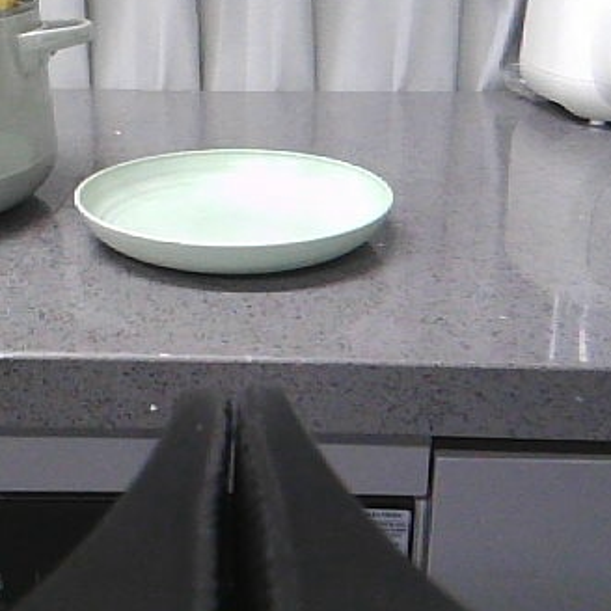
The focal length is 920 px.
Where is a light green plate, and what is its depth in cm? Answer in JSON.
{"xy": [202, 209], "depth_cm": 60.7}
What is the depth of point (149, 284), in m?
0.51
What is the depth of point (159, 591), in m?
0.07
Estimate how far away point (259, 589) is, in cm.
8.6
